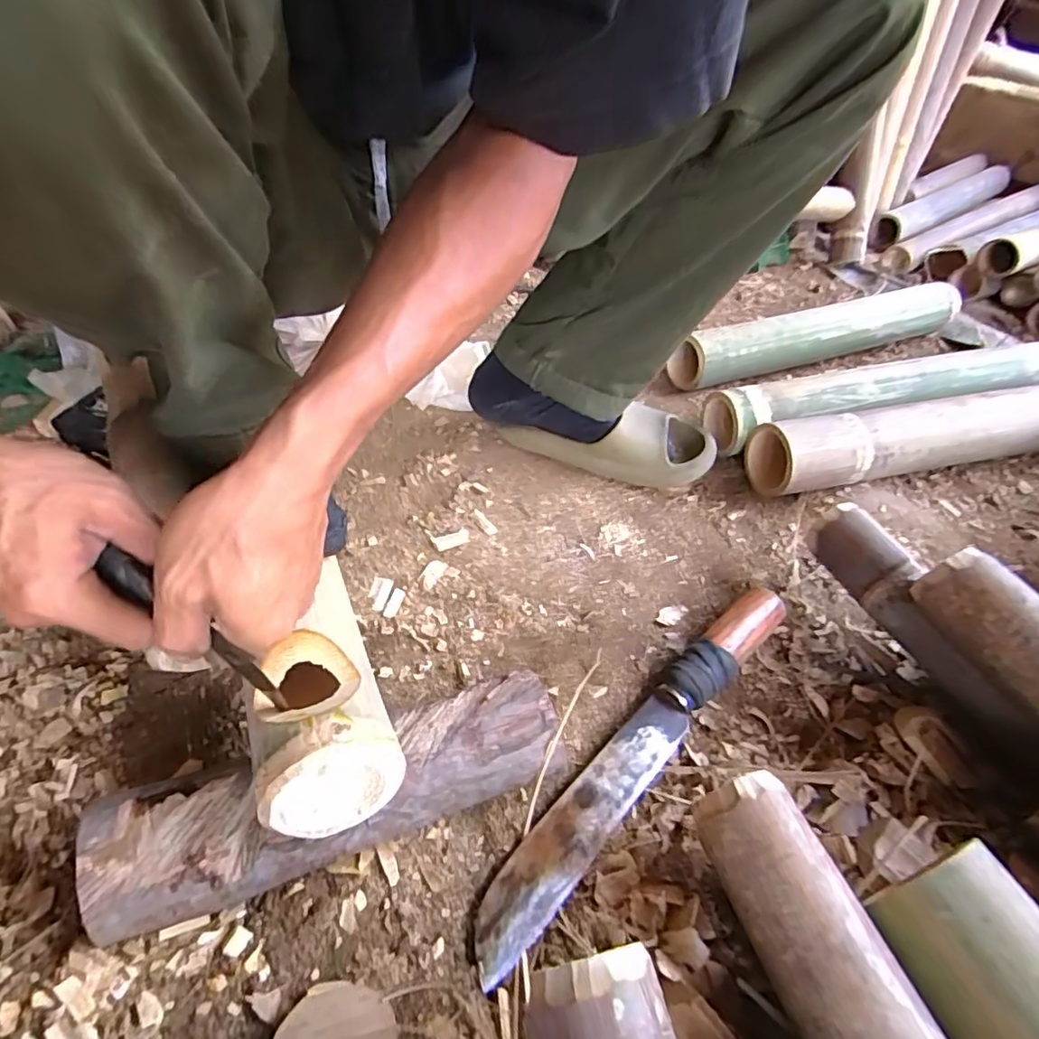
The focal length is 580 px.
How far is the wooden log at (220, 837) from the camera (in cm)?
36.3
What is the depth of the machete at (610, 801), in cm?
41.4
